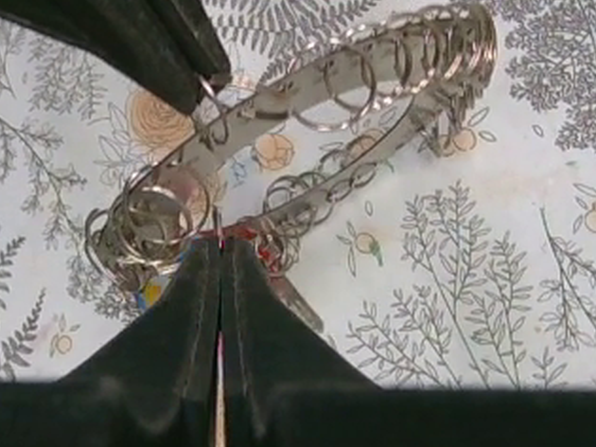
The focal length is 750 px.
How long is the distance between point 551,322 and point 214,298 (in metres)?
0.207

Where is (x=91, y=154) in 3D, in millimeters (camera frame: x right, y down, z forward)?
(-98, -33, 346)

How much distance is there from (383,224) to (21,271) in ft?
0.551

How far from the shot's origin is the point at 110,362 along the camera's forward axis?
3.33 inches

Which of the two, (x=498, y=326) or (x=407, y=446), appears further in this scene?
(x=498, y=326)

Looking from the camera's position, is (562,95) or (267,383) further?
(562,95)

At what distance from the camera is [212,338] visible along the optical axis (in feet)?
0.314

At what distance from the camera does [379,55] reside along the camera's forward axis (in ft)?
0.603

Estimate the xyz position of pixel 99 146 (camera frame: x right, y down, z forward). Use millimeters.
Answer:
(-95, -36, 347)

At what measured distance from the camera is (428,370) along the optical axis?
292 mm

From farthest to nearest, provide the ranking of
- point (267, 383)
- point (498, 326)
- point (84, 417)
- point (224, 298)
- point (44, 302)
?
point (44, 302) → point (498, 326) → point (224, 298) → point (267, 383) → point (84, 417)

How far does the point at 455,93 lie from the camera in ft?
0.696

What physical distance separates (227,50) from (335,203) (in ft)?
0.304

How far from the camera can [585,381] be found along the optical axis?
280 mm

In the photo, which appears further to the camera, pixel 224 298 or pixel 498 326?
pixel 498 326

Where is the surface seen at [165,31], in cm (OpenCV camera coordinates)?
(-2.8, -4.1, 15.4)

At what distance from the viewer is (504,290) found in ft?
0.962

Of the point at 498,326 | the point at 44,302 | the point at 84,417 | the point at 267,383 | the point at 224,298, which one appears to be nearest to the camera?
the point at 84,417

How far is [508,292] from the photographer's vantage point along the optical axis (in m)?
0.293

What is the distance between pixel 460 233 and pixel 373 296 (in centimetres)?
4.2

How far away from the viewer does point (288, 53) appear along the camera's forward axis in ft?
1.102

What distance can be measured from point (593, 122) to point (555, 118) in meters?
0.014

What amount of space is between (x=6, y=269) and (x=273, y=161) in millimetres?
136
